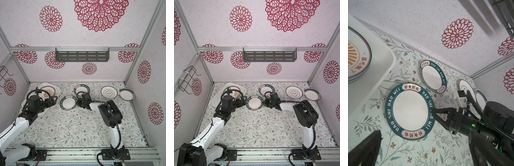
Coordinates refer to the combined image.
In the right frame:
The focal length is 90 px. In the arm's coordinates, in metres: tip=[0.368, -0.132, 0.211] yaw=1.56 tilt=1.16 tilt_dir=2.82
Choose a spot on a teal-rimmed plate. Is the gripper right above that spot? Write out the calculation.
Teal-rimmed plate: at (410, 111)
Where the gripper would land: (376, 144)
Offset right in the picture ≈ 0.087 m
Offset up in the picture ≈ 0.095 m
Picture right, in the arm's axes = (cos(yaw), sin(yaw)) = (cos(1.56), sin(1.56)) = (0.011, 1.000)
Picture up, in the arm's axes = (-sin(yaw), cos(yaw)) = (-1.000, 0.011)
Move = offset right × picture right + offset up × picture up = 0.087 × (0.011, 1.000) + 0.095 × (-1.000, 0.011) = (-0.094, 0.088) m
Goal = tip + move = (0.368, -0.132) + (-0.094, 0.088) = (0.274, -0.044) m
Distance to move = √((-0.094)² + 0.088²) = 0.129 m
Lined up (within 0.02 m)? 0.129 ≥ 0.02, so no
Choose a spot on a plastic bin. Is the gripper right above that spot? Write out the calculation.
Plastic bin: at (388, 57)
Where the gripper would land: (376, 144)
Offset right in the picture ≈ -0.034 m, after correcting for the viewing angle (in raw pixels, the point is right of the landing spot)
Offset up in the picture ≈ 0.223 m
Picture right, in the arm's axes = (cos(yaw), sin(yaw)) = (cos(1.56), sin(1.56)) = (0.011, 1.000)
Picture up, in the arm's axes = (-sin(yaw), cos(yaw)) = (-1.000, 0.011)
Move = offset right × picture right + offset up × picture up = -0.034 × (0.011, 1.000) + 0.223 × (-1.000, 0.011) = (-0.223, -0.032) m
Goal = tip + move = (0.368, -0.132) + (-0.223, -0.032) = (0.145, -0.164) m
Distance to move = √((-0.223)² + (-0.032)²) = 0.225 m
Lined up (within 0.02 m)? 0.225 ≥ 0.02, so no
